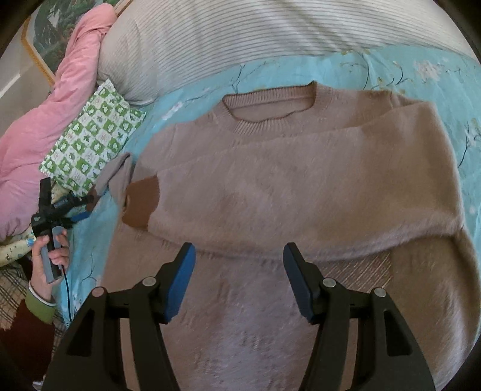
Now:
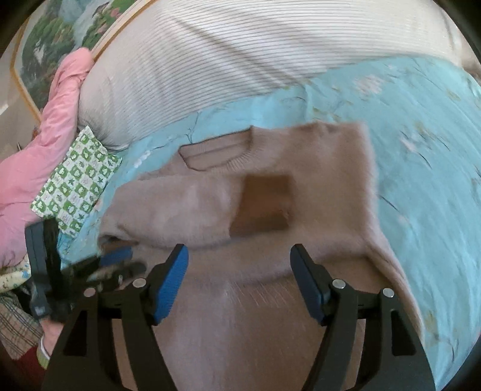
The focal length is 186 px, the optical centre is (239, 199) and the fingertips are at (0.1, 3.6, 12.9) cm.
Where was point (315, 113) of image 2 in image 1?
[380, 83]
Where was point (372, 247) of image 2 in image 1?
[458, 229]
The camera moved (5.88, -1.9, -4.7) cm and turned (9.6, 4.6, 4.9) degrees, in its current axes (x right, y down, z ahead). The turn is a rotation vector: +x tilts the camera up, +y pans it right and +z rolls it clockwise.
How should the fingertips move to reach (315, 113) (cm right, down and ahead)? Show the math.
Match in image 1: (380, 83)
Lens distortion: too large to triangulate
Depth by eye ≈ 27.6 cm
Right of the camera ≈ 13.2 cm
Down from the camera ≈ -14.7 cm
Offset = (right, down, depth) - fingertips = (13.2, -14.7, 27.6) - (0.1, 3.6, 12.9) = (13.1, -18.3, 14.7) cm
Would the fingertips close on that exact spot? no
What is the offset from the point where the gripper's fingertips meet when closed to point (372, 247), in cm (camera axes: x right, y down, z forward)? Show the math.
Match in image 1: (458, 229)
Lens distortion: too large to triangulate
Depth by eye ≈ 11.5 cm
Right of the camera ≈ 10.4 cm
Down from the camera ≈ 3.8 cm
Offset = (right, down, depth) - fingertips = (10.4, 3.8, 11.5) - (0.1, 3.6, 12.9) = (10.3, 0.2, -1.4) cm
Would the fingertips close on that exact spot? no
